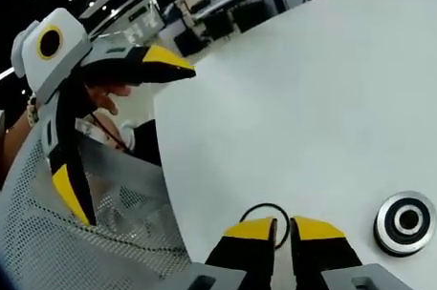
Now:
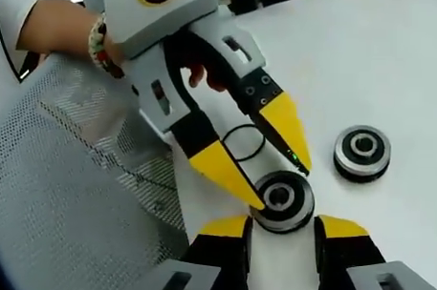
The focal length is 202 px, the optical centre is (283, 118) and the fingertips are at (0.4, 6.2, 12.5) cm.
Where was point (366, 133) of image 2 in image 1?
[410, 203]
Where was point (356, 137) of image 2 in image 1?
[400, 211]
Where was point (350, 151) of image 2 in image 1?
[394, 229]
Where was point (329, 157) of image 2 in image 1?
[368, 233]
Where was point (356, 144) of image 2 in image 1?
[400, 220]
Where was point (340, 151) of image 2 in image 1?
[383, 232]
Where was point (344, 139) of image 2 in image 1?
[387, 214]
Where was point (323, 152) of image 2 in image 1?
[362, 228]
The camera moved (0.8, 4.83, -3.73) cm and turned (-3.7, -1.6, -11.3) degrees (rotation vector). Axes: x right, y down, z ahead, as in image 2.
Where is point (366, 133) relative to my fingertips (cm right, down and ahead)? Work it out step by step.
In image 1: (410, 203)
Lens distortion: too large to triangulate
Estimated depth ≈ 14.1 cm
Right of the camera ≈ 6.2 cm
Down from the camera ≈ 1.1 cm
Offset = (right, down, depth) − fingertips = (6.2, 1.1, 14.1) − (0.4, 6.2, 12.5) = (5.8, -5.1, 1.6) cm
If I closed now, would that point be between the fingertips? no
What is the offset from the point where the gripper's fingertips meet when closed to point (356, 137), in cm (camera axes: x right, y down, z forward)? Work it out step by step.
In image 1: (400, 211)
Lens distortion: too large to triangulate
Estimated depth ≈ 13.7 cm
Right of the camera ≈ 5.2 cm
Down from the camera ≈ 1.4 cm
Offset = (right, down, depth) − fingertips = (5.2, 1.4, 13.7) − (0.4, 6.2, 12.5) = (4.8, -4.8, 1.2) cm
If I closed now, would that point be between the fingertips? no
